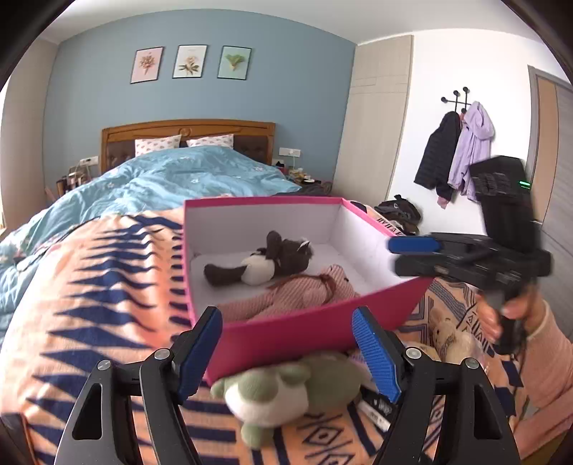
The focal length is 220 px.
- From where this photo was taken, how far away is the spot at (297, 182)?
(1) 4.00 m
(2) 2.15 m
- (2) 2.15 m
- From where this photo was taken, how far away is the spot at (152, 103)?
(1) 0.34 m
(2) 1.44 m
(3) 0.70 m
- (2) 1.44 m
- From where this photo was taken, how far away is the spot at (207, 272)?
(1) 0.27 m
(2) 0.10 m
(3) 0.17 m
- (1) 0.27 m
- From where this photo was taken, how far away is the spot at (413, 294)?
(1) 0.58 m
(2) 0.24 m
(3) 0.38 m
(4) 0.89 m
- (2) 0.24 m
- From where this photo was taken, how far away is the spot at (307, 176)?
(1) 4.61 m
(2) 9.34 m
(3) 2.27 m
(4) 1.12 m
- (3) 2.27 m
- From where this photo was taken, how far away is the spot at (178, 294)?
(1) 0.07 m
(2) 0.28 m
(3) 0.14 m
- (2) 0.28 m
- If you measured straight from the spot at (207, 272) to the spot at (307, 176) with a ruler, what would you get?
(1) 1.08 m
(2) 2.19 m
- (2) 2.19 m
